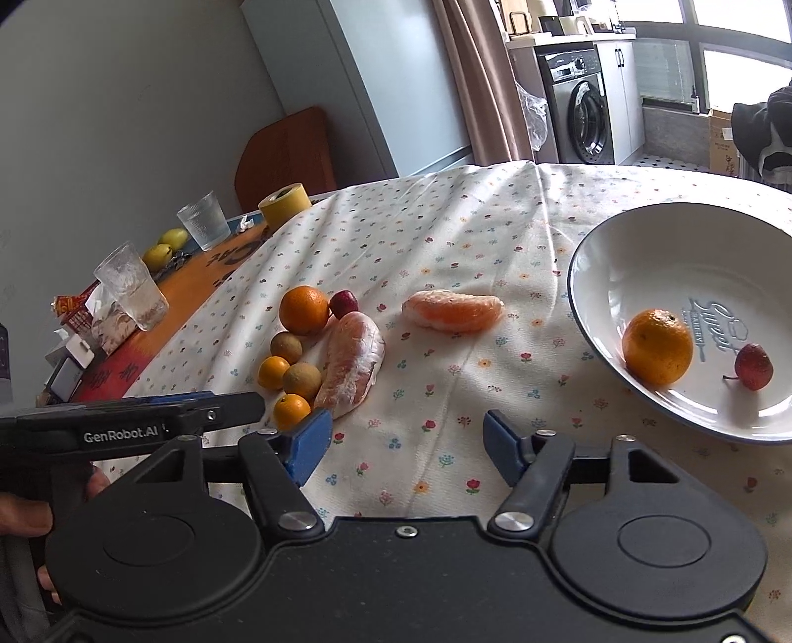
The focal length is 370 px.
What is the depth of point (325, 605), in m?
0.038
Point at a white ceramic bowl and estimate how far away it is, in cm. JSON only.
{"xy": [718, 266], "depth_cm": 19.7}
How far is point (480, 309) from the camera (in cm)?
23.9
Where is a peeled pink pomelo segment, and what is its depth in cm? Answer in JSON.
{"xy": [356, 346], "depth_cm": 24.5}
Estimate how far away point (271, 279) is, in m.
0.395
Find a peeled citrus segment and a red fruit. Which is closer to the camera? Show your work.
Peeled citrus segment: pixel (446, 311), depth ≈ 24.5 cm
Red fruit: pixel (342, 302), depth ≈ 29.5 cm
Compare the depths: 24.5 < 29.5
Answer: peeled citrus segment
